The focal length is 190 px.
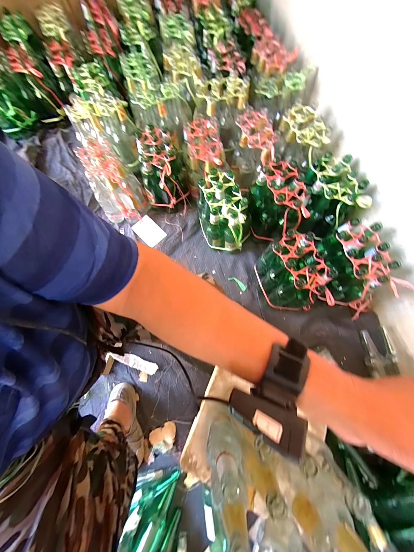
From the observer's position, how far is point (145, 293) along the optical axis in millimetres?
227

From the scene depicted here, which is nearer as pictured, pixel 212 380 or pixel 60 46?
pixel 212 380

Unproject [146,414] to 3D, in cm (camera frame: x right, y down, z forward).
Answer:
(-23.0, 52.4, 71.1)

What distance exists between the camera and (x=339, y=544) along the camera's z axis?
0.918 ft

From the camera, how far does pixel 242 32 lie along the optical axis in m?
0.91

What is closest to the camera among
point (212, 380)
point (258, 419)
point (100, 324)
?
point (258, 419)

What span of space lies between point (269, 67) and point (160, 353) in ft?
4.49

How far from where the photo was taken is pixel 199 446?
1.553 ft

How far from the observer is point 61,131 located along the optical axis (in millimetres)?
1030

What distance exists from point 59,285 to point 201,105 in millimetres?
1048

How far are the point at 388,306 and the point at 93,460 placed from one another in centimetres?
99.8

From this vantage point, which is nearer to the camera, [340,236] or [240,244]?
[340,236]

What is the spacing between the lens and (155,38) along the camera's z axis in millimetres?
841

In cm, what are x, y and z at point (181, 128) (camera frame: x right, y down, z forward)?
(-11.4, -65.0, 82.5)

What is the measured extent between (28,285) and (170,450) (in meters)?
0.80

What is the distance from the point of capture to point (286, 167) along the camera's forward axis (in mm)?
723

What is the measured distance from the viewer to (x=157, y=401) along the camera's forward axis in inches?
28.16

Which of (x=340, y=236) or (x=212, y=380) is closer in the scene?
(x=212, y=380)

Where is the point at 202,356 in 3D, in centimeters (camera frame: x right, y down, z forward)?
(-0.6, 9.8, 22.8)

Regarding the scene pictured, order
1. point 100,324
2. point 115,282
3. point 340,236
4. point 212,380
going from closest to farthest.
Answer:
point 115,282, point 100,324, point 212,380, point 340,236

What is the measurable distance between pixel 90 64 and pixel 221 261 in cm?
98.4

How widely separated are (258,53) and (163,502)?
1.85 meters

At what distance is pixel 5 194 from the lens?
0.395ft
